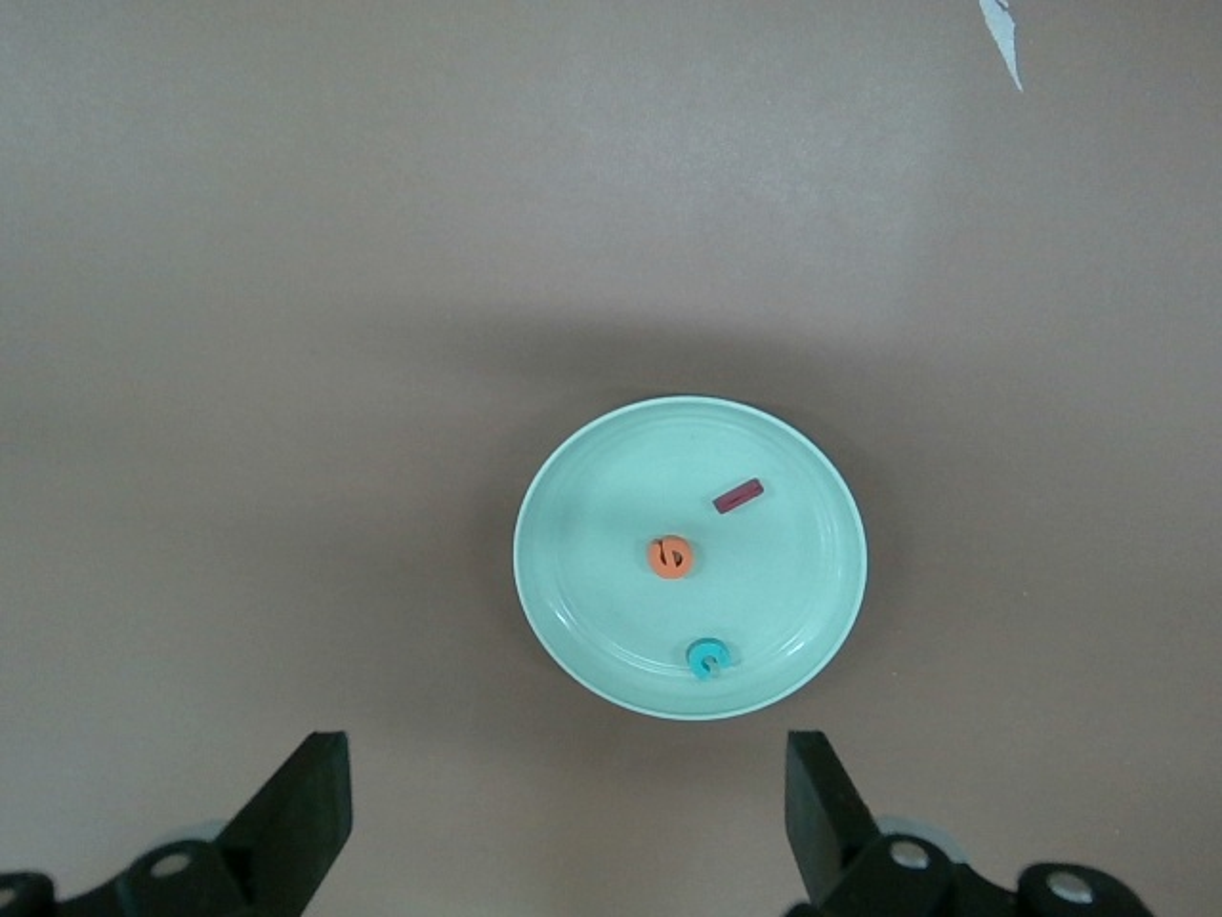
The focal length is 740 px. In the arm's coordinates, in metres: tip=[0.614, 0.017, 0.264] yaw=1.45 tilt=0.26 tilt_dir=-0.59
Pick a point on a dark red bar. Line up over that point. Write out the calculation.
Dark red bar: pixel (753, 488)
Where the gripper would land: (653, 429)
Error right in the picture ≈ 0.057 m
Error up in the picture ≈ -0.035 m
Picture right, in the arm's axes = (cos(yaw), sin(yaw)) = (cos(1.45), sin(1.45)) = (0.121, 0.993)
Picture up, in the arm's axes = (-sin(yaw), cos(yaw)) = (-0.993, 0.121)
Move = error right × picture right + error up × picture up = 0.057 × (0.121, 0.993) + (-0.035) × (-0.993, 0.121) = (0.042, 0.052) m
Goal = tip + move = (0.614, 0.017) + (0.042, 0.052) = (0.656, 0.069) m
Distance to move = √(0.042² + 0.052²) = 0.067 m
Lined up already (within 0.02 m)? 0.067 ≥ 0.02, so no
